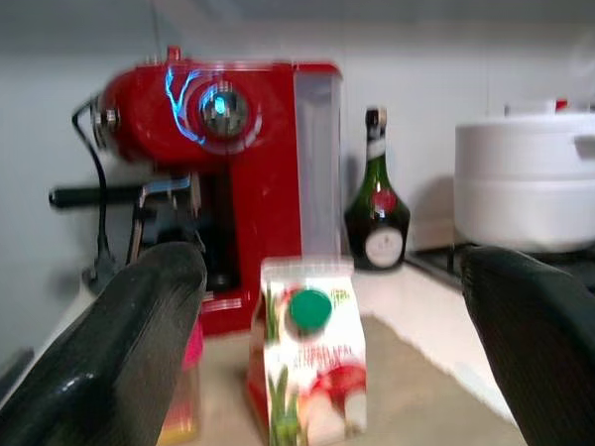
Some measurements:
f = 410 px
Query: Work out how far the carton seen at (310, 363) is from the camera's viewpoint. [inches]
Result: 10.4 inches
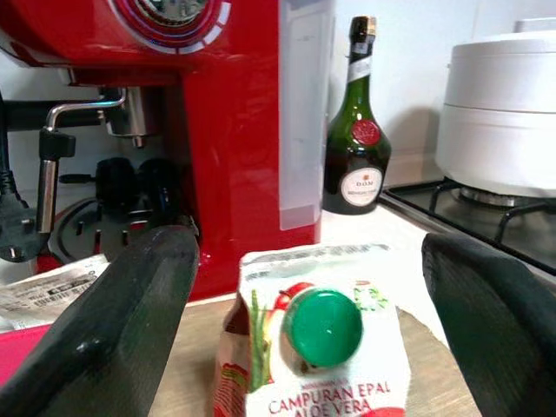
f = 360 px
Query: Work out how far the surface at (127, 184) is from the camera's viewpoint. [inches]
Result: 15.7 inches
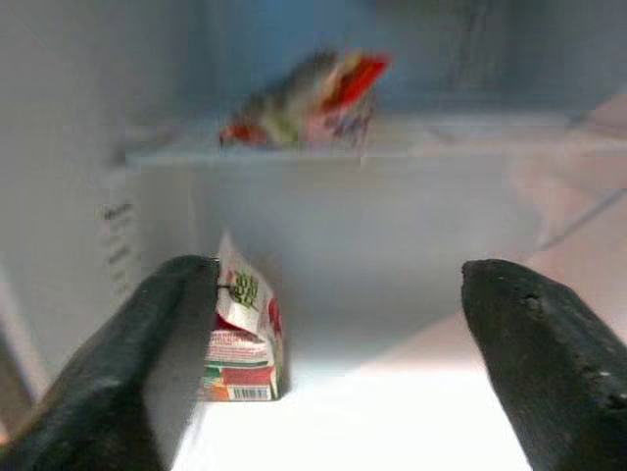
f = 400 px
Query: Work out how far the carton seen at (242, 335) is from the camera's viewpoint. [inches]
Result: 10.9 inches
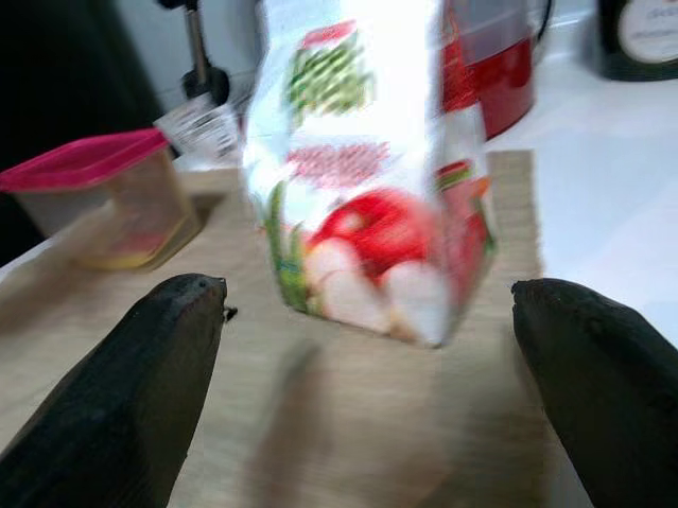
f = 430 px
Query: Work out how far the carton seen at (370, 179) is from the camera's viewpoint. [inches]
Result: 5.3 inches
